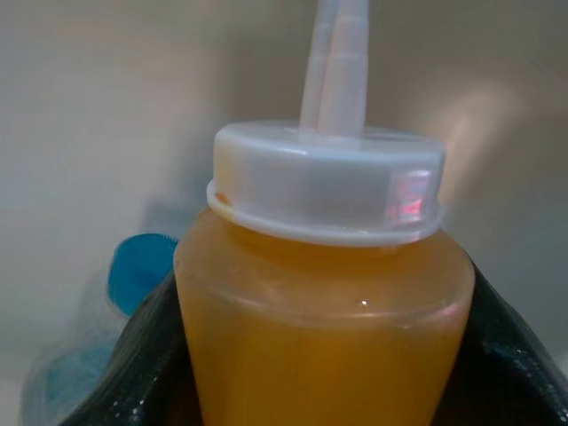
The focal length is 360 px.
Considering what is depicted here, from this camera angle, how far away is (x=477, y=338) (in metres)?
0.06

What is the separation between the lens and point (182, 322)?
0.06m

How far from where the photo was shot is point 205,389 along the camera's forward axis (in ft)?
0.19

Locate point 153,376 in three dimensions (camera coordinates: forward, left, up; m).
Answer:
(0.054, 0.020, -0.025)

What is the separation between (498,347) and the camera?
0.06 meters

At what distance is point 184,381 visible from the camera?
0.06 metres

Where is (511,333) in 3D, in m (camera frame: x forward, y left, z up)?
(0.059, -0.038, -0.020)

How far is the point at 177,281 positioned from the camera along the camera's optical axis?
6.3 cm

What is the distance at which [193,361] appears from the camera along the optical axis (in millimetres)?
60

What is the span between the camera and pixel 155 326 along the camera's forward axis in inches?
2.38

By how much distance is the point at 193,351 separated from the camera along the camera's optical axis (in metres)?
0.06
